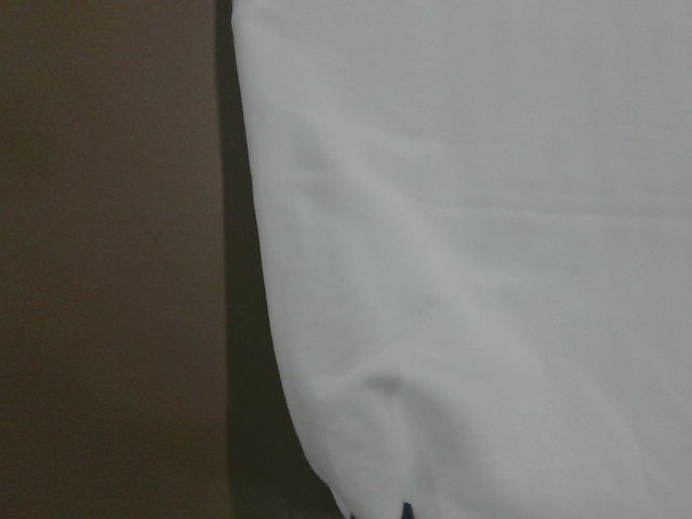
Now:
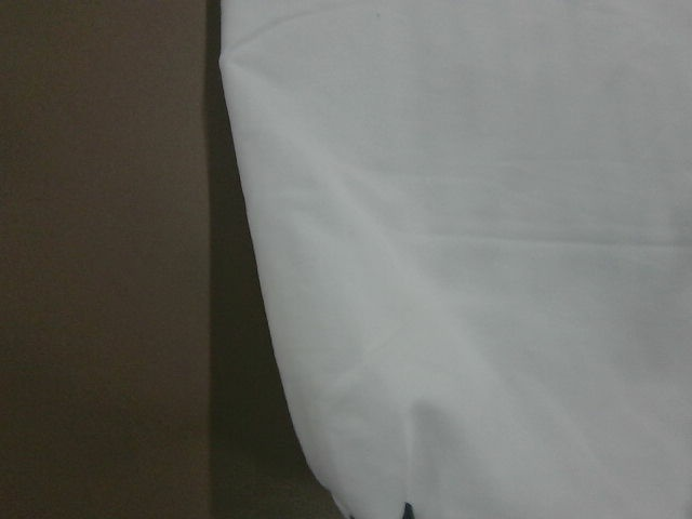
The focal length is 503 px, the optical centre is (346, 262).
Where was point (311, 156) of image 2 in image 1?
[332, 122]
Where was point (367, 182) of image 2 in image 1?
[393, 150]
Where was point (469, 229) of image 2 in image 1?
[505, 202]
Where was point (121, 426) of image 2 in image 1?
[132, 418]
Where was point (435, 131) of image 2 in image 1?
[466, 94]
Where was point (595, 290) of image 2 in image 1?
[642, 267]
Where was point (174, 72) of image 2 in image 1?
[181, 32]
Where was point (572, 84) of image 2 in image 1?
[615, 42]
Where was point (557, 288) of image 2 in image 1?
[601, 264]
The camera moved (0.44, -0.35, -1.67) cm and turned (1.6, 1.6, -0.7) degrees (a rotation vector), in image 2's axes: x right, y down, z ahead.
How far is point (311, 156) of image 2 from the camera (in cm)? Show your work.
In image 1: (332, 122)
Lens distortion: small
Corrected for the turn = (332, 122) rotated by (-1.6, -1.6, 0.7) degrees = (320, 137)
Shift in y = 137 − 156 = -19 px
Pixels from centre = 137 − 262 = -125 px
Depth = (focal length × move down − pixels from centre × move ahead) / shift = (503 × (-0.35) − (-125) × (-1.67)) / (-19) = (-176.05 − 208.75) / (-19) = -384.8 / (-19) = 20.3 cm
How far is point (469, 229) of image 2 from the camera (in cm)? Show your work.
In image 1: (505, 202)
Lens distortion: small
Corrected for the turn = (505, 202) rotated by (-1.6, -1.6, 0.7) degrees = (490, 218)
Shift in x = 490 − 469 = 21 px
Pixels from centre = 490 − 346 = 144 px
Depth = (focal length × move right − pixels from centre × move ahead) / shift = (503 × 0.44 − 144 × (-1.67)) / 21 = (221.32 − (-240.48)) / 21 = 461.8 / 21 = 22.0 cm
